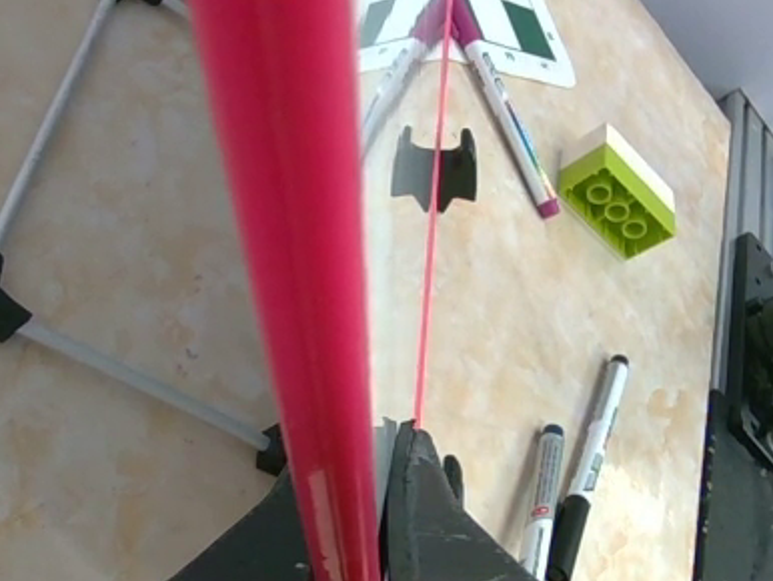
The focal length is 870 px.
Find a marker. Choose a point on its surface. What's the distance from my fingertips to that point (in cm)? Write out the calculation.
Where the fingertips would meet: pixel (359, 453), depth ~ 14.9 cm
Marker: pixel (465, 29), depth ~ 46.1 cm
Ahead = object depth - fingertip depth = 46.1 - 14.9 = 31.2 cm
Right of the fingertips ~ 5.7 cm
Down from the fingertips ~ -18.6 cm
Straight-line distance = sqrt(ahead**2 + right**2 + down**2) = sqrt(31.2**2 + 5.7**2 + (-18.6)**2) = 36.8 cm
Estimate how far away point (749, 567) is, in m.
0.454
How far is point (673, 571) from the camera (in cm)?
40.8
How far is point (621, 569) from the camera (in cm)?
38.1
